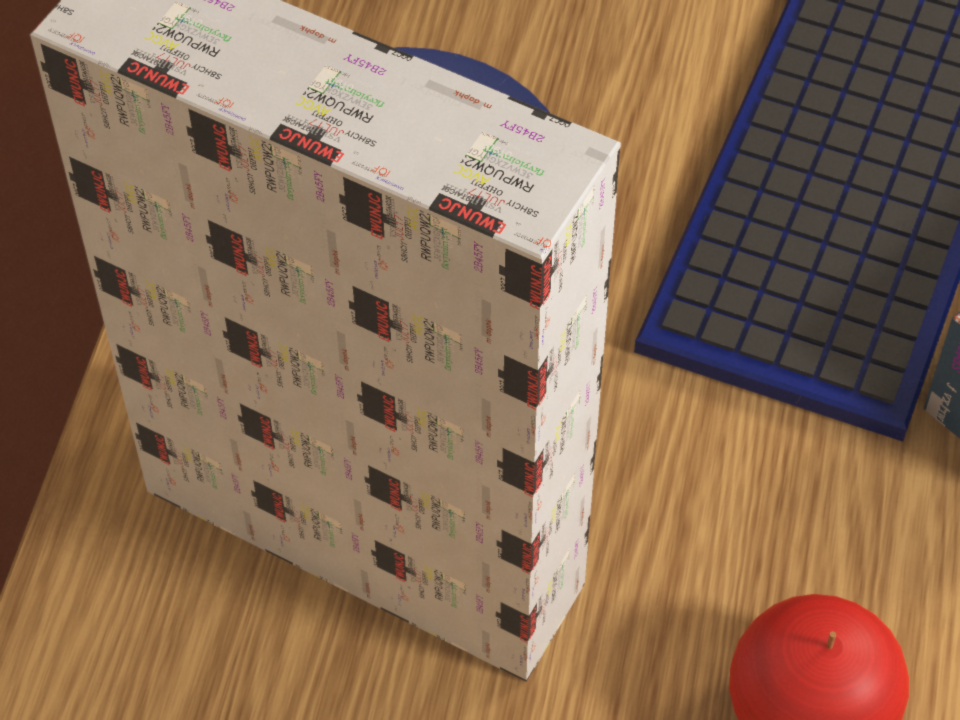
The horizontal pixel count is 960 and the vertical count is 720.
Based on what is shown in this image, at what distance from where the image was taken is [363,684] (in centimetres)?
90.6

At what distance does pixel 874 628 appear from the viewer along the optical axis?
0.853m

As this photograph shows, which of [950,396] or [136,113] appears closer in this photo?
[136,113]

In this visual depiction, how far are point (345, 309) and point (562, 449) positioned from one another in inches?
4.04

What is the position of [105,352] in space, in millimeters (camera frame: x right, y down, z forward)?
(-176, -4, 1002)

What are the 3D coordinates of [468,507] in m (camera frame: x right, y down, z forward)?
(-0.004, 0.056, 0.811)

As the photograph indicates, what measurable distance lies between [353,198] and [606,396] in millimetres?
324

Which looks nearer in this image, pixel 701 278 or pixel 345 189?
pixel 345 189

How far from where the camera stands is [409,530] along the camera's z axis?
0.852 metres

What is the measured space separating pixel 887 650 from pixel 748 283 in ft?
0.718

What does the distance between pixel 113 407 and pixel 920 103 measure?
42.5 centimetres

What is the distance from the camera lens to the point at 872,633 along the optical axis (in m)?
0.851

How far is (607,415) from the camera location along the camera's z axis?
38.66 inches

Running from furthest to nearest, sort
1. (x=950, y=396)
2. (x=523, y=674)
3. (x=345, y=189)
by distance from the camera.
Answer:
(x=950, y=396), (x=523, y=674), (x=345, y=189)

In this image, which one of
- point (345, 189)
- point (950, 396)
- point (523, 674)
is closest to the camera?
point (345, 189)

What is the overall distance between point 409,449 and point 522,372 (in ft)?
0.320

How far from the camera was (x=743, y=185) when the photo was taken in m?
1.039

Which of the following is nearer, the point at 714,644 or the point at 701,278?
the point at 714,644

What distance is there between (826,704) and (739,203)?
0.286m

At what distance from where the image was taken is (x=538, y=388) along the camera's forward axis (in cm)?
72.0

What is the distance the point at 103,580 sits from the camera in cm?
93.4

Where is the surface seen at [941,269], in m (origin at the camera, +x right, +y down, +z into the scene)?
(0.218, -0.043, 1.011)

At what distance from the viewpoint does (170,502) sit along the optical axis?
3.132 ft
